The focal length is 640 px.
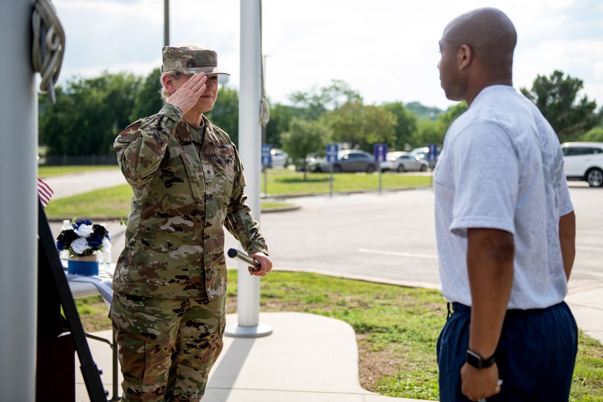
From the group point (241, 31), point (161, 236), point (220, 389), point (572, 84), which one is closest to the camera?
point (161, 236)

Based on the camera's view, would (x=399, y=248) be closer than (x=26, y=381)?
No

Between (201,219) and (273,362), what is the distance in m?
2.42

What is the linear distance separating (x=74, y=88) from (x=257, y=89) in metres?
78.7

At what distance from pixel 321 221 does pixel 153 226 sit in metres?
12.7

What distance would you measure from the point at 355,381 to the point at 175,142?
96.4 inches

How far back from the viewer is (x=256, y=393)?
166 inches

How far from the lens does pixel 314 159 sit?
121ft

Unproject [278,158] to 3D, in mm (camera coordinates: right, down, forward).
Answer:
(-1955, -3588, 54019)

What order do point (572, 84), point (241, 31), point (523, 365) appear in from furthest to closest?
point (572, 84), point (241, 31), point (523, 365)

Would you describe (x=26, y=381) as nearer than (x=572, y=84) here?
Yes

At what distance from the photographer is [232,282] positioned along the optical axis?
26.6 ft

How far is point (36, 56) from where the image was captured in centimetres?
189

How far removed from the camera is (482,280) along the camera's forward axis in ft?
5.70

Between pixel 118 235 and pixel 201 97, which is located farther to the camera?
pixel 118 235

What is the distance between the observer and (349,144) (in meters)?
67.8

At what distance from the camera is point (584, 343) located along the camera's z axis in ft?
16.9

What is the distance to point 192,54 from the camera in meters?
2.79

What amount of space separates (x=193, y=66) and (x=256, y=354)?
2.87 m

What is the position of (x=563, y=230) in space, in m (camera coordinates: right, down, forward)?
(0.91, 0.10, 2.21)

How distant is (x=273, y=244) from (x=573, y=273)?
517 cm

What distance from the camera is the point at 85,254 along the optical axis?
386 centimetres

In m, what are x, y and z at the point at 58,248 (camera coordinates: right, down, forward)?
(-1.50, 0.29, 3.95)
